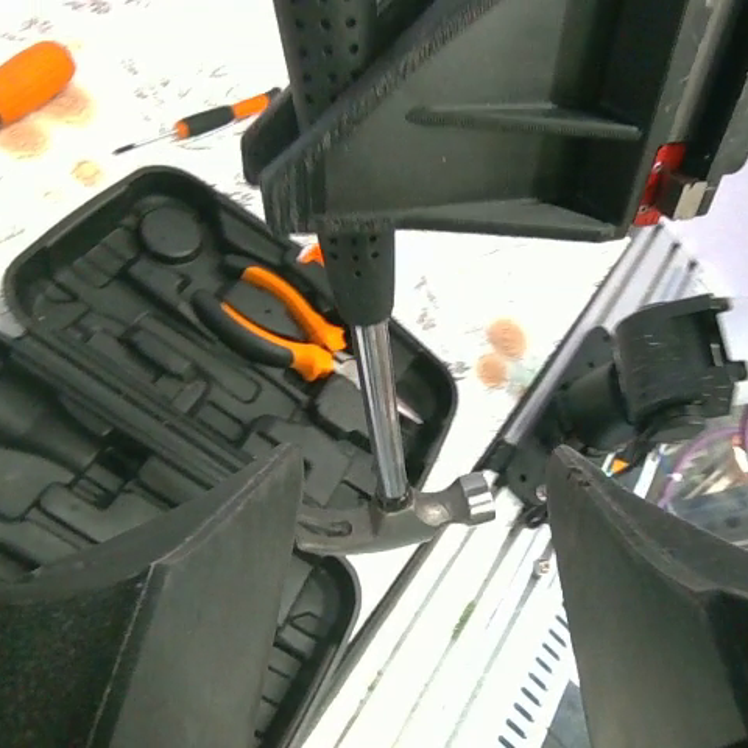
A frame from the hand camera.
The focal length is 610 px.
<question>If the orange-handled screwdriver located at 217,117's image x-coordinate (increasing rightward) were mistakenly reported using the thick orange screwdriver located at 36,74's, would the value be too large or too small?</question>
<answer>too small</answer>
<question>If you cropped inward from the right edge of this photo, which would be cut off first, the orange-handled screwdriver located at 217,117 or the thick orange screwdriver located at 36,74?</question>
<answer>the orange-handled screwdriver</answer>
